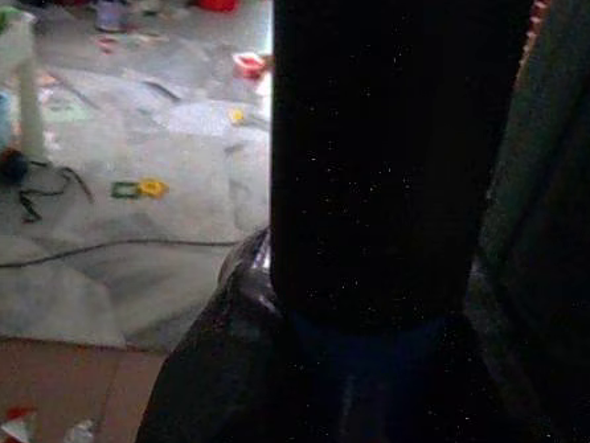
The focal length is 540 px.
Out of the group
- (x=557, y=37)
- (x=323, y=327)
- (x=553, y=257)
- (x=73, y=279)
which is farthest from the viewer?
(x=73, y=279)

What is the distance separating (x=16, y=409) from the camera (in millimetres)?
879

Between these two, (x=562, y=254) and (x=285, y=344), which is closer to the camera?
(x=285, y=344)

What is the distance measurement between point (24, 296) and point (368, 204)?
1.158 m

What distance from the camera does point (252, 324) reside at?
0.064 m

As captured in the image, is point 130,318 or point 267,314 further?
point 130,318

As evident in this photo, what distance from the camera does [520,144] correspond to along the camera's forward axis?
829 mm

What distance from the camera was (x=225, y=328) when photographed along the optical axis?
63 mm

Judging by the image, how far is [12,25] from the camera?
1.165 m

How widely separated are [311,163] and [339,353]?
0.078 feet

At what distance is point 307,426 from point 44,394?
96.9cm

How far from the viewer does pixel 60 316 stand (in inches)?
41.11

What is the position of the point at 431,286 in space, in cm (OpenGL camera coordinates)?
(1.6, -0.7, -6.2)

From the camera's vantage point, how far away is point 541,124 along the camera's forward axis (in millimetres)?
804

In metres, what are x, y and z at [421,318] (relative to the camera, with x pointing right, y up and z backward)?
(0.015, -0.011, -0.063)

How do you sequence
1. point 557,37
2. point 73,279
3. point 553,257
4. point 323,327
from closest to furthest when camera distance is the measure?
point 323,327 < point 557,37 < point 553,257 < point 73,279

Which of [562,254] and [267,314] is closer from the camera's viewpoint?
[267,314]

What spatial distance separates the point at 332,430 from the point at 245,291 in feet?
0.075

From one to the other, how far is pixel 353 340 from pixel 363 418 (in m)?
0.014

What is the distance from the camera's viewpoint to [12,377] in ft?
3.022

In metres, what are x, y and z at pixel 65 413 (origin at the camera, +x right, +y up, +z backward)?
(-0.376, -0.314, -0.888)

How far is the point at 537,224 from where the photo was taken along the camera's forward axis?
878mm
